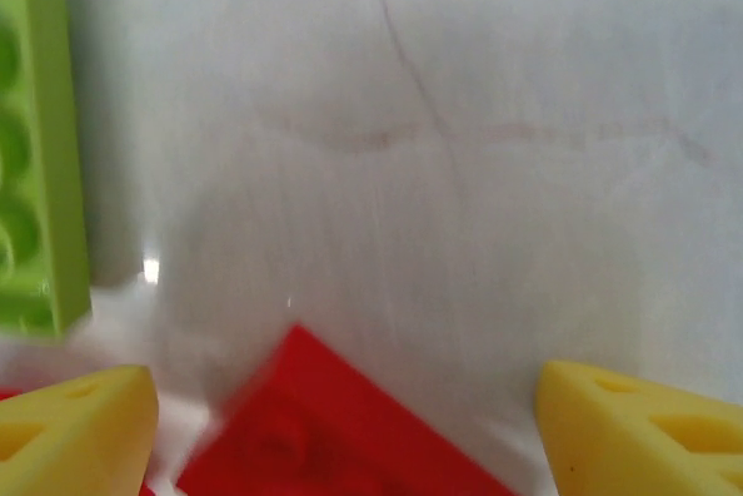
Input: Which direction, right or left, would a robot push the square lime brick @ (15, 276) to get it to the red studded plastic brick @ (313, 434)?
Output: right
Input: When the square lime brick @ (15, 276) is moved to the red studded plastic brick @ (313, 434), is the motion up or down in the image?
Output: down
